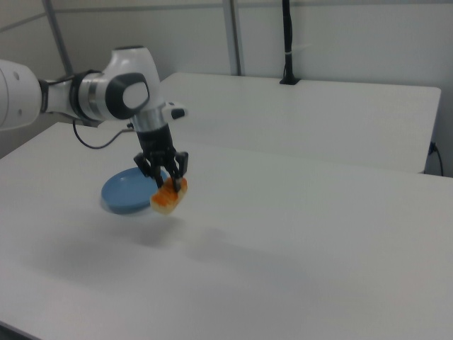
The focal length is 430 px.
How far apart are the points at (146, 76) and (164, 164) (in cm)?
21.5
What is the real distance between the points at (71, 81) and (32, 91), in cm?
21.8
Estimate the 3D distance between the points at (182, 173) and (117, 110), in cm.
24.3
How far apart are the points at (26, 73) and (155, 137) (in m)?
0.344
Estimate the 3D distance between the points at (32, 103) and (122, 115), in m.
0.210
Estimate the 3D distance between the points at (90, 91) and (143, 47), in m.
0.147
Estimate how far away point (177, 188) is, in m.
1.046
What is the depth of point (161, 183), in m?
1.070
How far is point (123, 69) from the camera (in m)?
0.854
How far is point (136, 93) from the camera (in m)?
0.857
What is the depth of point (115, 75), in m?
0.837
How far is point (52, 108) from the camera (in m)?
0.838
